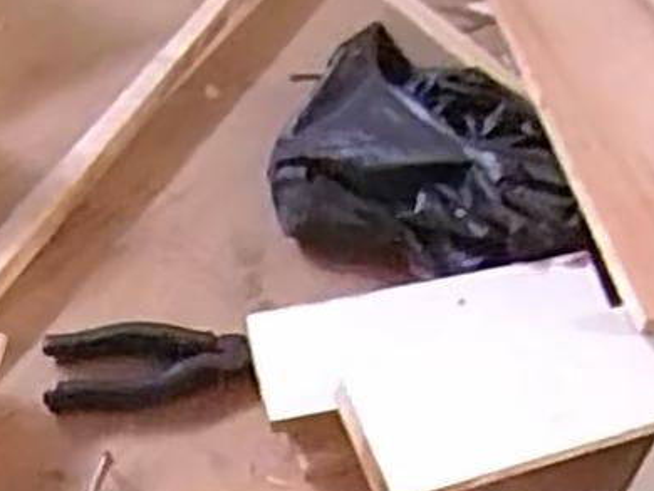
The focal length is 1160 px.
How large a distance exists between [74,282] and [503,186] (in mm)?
245

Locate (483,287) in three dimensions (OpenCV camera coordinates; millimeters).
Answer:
(83, 22, 625)

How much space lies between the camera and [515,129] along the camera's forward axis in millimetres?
681

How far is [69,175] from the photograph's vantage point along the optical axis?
0.670m

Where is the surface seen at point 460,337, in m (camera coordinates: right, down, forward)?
(0.067, 0.047, 0.591)

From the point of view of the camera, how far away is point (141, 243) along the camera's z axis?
678 millimetres

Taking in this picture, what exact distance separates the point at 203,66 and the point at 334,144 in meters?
0.133

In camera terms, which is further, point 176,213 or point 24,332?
point 176,213

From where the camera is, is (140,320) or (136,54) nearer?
(140,320)

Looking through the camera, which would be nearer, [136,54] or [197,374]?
[197,374]

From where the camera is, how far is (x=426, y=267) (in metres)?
0.649

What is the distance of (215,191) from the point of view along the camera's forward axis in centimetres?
70.7

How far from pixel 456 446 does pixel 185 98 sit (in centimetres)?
29.4

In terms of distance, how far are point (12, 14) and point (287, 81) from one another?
200mm

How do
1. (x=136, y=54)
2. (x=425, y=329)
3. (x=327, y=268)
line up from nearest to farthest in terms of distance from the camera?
1. (x=425, y=329)
2. (x=327, y=268)
3. (x=136, y=54)

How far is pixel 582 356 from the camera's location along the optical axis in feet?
1.894

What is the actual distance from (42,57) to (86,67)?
0.109 feet

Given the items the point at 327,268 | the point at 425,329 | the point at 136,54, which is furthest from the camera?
the point at 136,54

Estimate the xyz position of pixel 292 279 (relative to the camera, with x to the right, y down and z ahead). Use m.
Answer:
(-0.020, 0.019, 0.667)

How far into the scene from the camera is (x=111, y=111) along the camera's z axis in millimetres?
709

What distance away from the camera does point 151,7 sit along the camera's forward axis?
0.788 metres

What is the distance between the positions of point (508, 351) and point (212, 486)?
0.164 meters

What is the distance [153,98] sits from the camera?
2.368 ft
